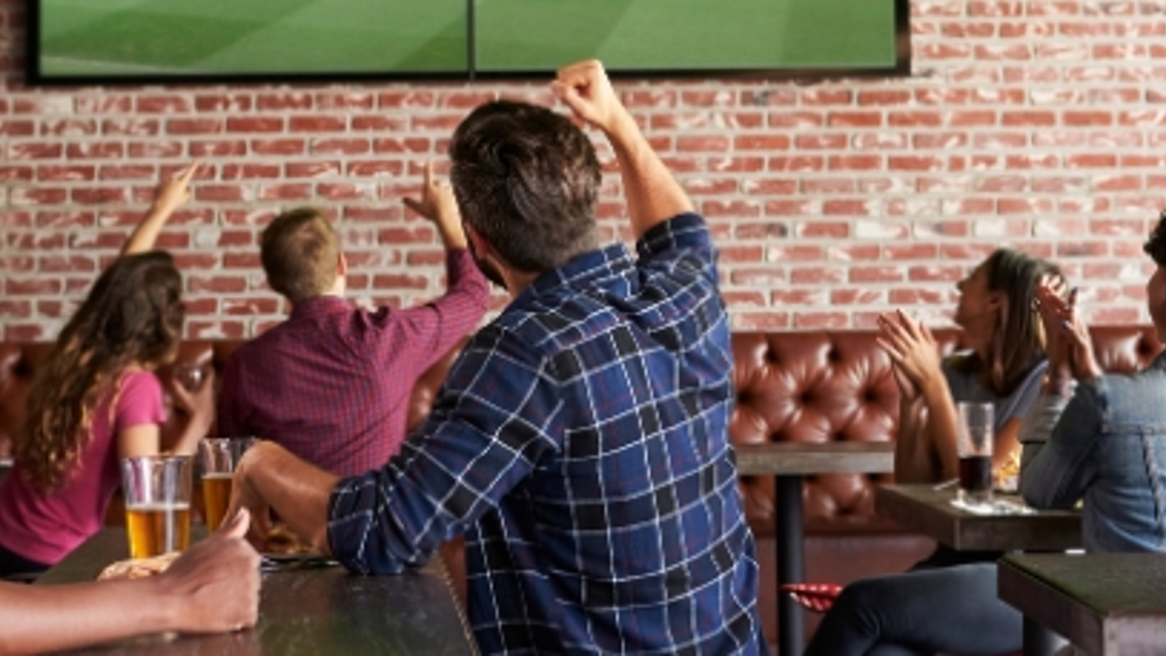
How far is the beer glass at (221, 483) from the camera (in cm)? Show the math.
Edges: (243, 437), (208, 531)
Actual span ≈ 12.1 cm
Span in the image = √((243 - 208)² + (531 - 437)²) = 100 px
Focal length ≈ 2090 px
Depth = focal length × actual span / span in the image = 2090 × 12.1 / 100 = 252.9 cm
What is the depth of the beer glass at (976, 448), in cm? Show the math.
Edges: (976, 402), (976, 507)
Actual span ≈ 18.3 cm
Span in the image = 507 - 402 = 105 px
Depth = focal length × actual span / span in the image = 2090 × 18.3 / 105 = 364.3 cm
